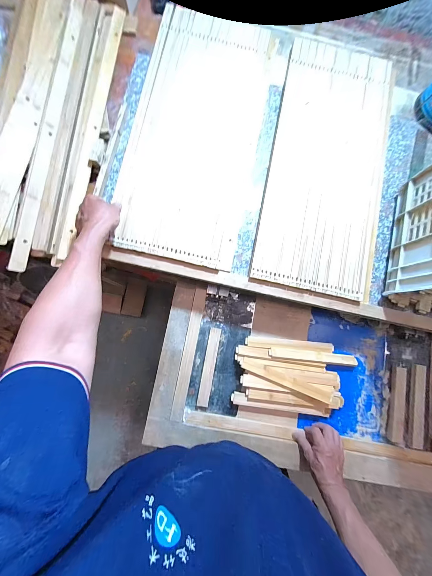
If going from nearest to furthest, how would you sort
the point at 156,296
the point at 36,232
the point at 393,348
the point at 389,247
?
the point at 36,232
the point at 389,247
the point at 393,348
the point at 156,296

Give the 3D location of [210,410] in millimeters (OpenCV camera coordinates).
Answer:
(-14, 331, 595)

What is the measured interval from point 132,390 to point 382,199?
1.471 metres

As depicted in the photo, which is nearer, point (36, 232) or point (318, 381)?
point (36, 232)

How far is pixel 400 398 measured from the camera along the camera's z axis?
0.624 metres

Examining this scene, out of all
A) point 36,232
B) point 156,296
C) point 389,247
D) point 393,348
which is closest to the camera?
point 36,232

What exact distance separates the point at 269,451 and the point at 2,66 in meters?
1.208

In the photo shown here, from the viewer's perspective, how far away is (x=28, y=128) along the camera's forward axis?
53.0 cm

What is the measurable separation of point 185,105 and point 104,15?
33.5cm

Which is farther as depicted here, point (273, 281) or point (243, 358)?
point (243, 358)

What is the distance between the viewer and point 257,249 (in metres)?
0.536

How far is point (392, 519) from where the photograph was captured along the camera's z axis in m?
1.305

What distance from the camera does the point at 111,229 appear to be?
0.439 metres

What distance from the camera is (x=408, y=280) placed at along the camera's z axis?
486mm

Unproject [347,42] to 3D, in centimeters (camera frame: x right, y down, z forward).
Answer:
(38.2, -71.3, 63.9)

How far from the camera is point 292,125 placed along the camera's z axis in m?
0.580

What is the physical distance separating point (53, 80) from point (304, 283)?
2.634 ft

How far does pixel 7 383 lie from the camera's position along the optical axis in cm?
22.9

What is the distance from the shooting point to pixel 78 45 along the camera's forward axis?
56.7 cm

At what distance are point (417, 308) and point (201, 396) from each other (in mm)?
597

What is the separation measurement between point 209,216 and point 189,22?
54.7 cm

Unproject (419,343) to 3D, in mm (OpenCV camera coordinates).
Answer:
(599, 164, 648)

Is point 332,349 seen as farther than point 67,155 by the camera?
Yes
